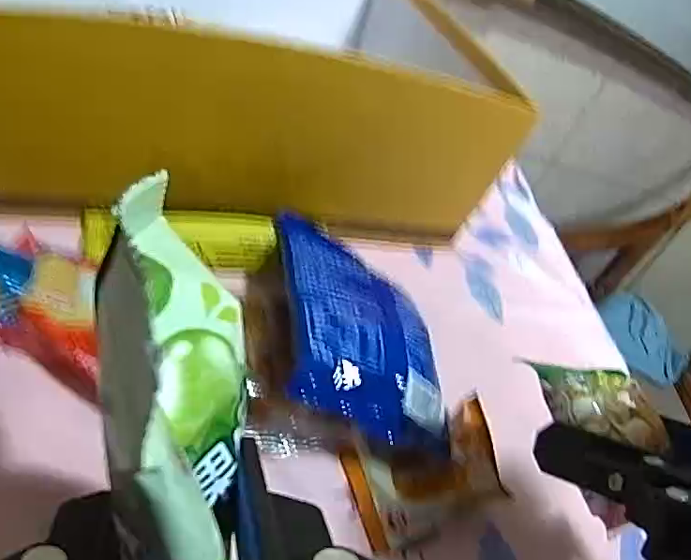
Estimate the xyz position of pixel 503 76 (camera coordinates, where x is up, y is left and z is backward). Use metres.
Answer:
(0.124, -0.104, -0.337)

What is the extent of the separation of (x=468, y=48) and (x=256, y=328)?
9.67 inches

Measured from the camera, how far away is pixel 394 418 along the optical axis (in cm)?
23.2

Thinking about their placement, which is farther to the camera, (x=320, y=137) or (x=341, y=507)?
(x=320, y=137)

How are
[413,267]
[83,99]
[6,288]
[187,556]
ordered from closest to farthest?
[187,556] → [6,288] → [83,99] → [413,267]

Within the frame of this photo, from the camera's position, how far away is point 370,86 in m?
0.265

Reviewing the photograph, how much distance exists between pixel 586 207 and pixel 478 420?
767 mm

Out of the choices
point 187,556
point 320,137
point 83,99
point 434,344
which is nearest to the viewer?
point 187,556

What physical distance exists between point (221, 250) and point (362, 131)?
94mm

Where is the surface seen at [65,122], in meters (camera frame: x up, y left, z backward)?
(0.072, 0.120, -0.227)

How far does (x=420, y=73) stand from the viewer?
0.271 meters

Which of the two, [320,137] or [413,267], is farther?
[413,267]

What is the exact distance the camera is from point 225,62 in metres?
0.231

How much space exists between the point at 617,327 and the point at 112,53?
35.84 inches

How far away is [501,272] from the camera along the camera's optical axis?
40.6cm

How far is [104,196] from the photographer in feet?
0.876

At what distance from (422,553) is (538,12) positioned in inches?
23.12

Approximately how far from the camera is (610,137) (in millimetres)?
807

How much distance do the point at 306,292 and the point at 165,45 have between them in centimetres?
12.0

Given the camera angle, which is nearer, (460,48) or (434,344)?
(434,344)

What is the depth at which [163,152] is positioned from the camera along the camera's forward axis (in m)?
0.258

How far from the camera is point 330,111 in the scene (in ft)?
0.888

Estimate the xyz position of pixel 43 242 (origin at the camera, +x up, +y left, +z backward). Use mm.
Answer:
(20, 147, -255)
